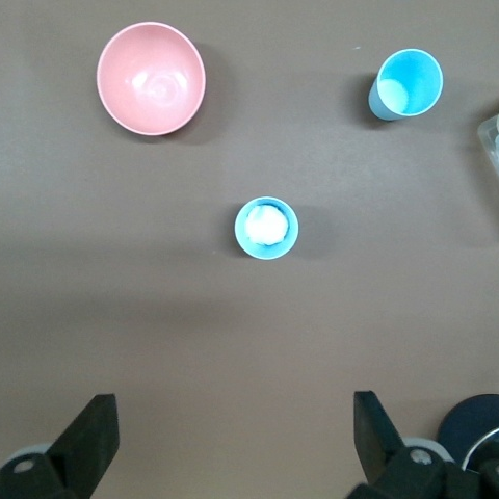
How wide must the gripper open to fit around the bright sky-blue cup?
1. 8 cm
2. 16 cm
1
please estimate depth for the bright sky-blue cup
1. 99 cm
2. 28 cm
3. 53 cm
3
